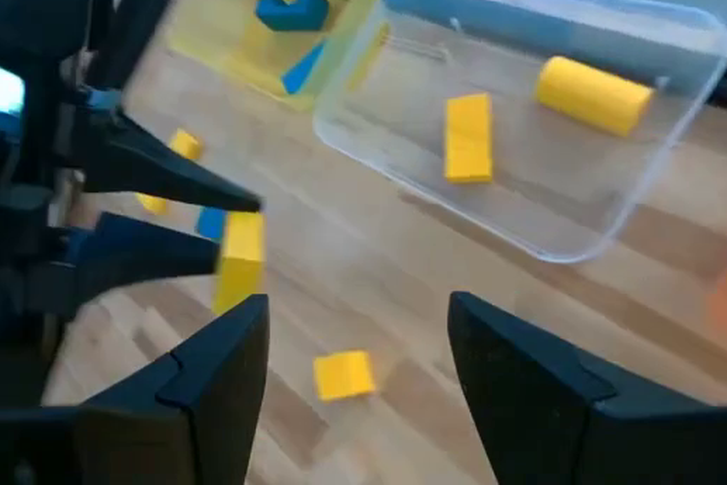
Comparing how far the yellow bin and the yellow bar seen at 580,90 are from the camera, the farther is the yellow bin.
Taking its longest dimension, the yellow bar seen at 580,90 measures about 6 centimeters.
